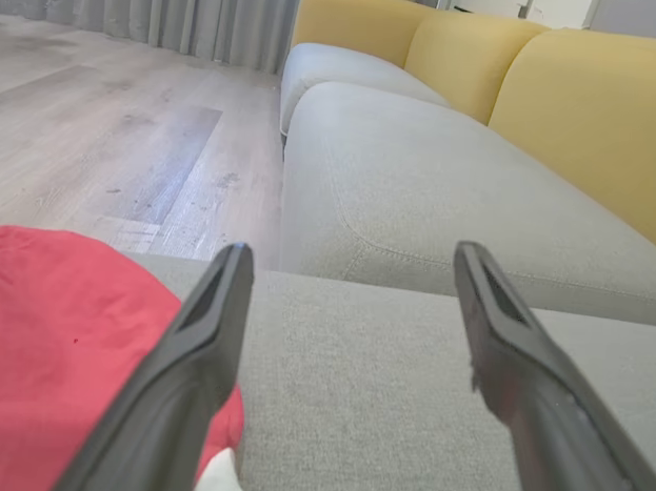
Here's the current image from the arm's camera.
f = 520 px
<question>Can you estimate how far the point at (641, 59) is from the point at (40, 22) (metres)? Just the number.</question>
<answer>3.39</answer>
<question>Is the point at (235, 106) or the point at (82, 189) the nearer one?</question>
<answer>point at (82, 189)</answer>
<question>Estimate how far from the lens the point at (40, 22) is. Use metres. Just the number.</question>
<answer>3.15</answer>
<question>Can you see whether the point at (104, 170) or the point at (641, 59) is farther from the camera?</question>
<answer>point at (104, 170)</answer>
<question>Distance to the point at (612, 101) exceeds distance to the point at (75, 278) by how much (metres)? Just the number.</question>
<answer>0.77</answer>
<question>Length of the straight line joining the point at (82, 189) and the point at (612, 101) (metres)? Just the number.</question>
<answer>1.22</answer>
